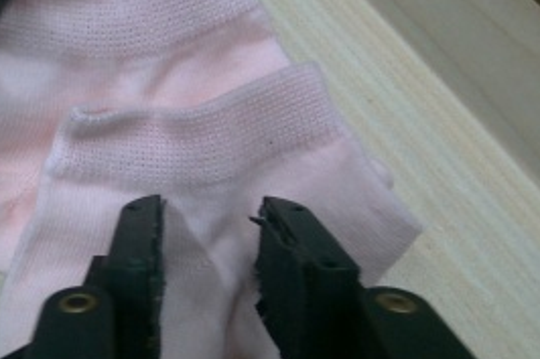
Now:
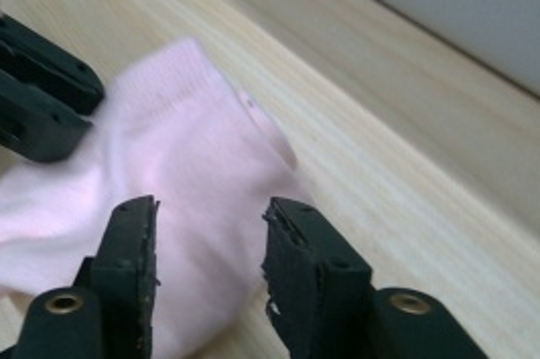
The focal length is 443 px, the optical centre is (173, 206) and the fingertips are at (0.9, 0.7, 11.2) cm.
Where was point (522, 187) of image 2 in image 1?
out of view
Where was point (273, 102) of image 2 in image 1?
[322, 45]
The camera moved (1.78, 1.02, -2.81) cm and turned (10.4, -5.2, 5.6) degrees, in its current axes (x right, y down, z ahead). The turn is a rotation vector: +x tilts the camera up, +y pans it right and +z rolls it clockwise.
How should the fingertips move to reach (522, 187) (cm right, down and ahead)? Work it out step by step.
Match in image 1: out of view, so can't triangulate
Depth ≈ 13.7 cm
Right of the camera = (x − centre x) × depth / focal length = (522 − 173) × 13.7 / 443 = 10.8 cm
Down from the camera = (y − centre y) × depth / focal length = (187 − 206) × 13.7 / 443 = -0.6 cm
Offset = (right, down, depth) − fingertips = (10.8, -0.6, 13.7) − (0.9, 0.7, 11.2) = (9.9, -1.3, 2.5) cm
Between the fingers? no
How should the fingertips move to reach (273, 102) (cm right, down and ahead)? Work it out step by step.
Match in image 1: (322, 45)
Lens distortion: small
With the camera's turn undone = (322, 45) rotated by (-10.4, 5.2, -5.6) degrees = (347, 112)
Shift in x = 347 − 273 = 74 px
Pixels from centre = 347 − 173 = 174 px
Depth = (focal length × move right − pixels from centre × move ahead) / shift = (443 × 1.78 − 174 × (-2.81)) / 74 = (788.54 − (-488.94)) / 74 = 1277.48 / 74 = 17.3 cm
Right of the camera = (x − centre x) × depth / focal length = (273 − 173) × 17.3 / 443 = 3.9 cm
Down from the camera = (y − centre y) × depth / focal length = (102 − 206) × 17.3 / 443 = -4.1 cm
Offset = (right, down, depth) − fingertips = (3.9, -4.1, 17.3) − (0.9, 0.7, 11.2) = (3.0, -4.8, 6.1) cm
Between the fingers? no
